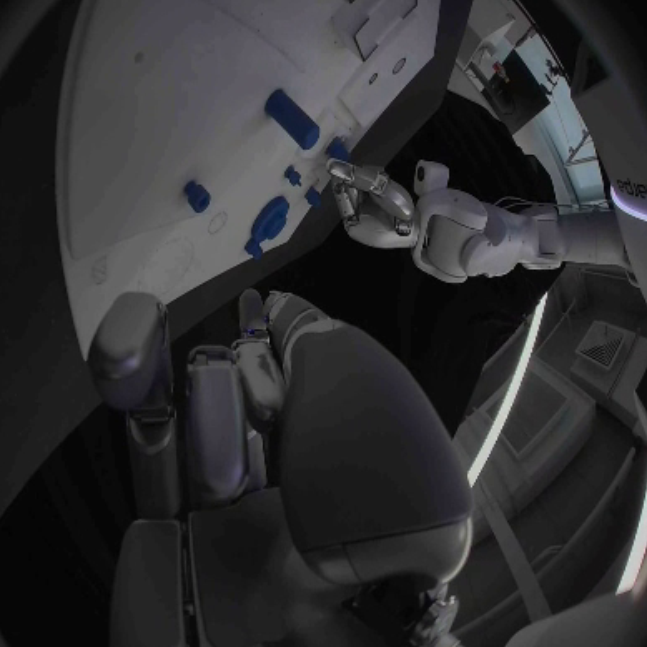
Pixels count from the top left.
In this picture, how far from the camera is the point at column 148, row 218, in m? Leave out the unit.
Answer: 0.108
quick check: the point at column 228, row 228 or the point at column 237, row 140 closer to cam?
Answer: point at column 237, row 140
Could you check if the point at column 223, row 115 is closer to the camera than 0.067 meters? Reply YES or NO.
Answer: NO
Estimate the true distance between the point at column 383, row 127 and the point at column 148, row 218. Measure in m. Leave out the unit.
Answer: 0.429
